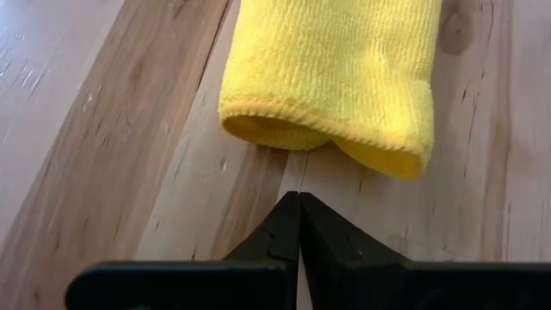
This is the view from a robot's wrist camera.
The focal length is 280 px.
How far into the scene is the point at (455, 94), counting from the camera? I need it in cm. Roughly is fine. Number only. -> 13
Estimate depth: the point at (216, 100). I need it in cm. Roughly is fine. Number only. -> 12
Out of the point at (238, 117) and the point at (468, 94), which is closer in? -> point at (238, 117)
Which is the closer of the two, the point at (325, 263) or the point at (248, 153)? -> point at (325, 263)
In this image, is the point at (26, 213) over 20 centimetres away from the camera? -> No.
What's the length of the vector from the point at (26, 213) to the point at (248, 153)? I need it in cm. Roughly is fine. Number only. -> 8
